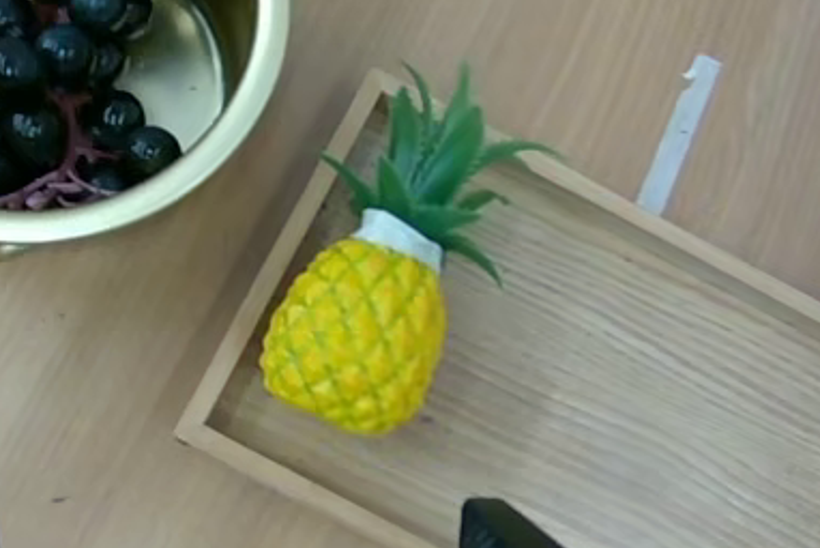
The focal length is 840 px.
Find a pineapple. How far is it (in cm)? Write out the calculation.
Location: (355, 329)
Edges: (336, 424), (467, 71)
Span in pixels = √((467 - 336)² + (424 - 71)²) = 377 px
True span ≈ 12.3 cm
Distance = focal length · true span / span in pixels = 840 · 12.3 / 377 = 27.4 cm
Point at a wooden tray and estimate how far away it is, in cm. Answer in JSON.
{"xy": [713, 435], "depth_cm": 32.8}
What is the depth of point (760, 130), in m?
0.365
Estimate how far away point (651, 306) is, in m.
0.335
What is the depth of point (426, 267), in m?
0.279
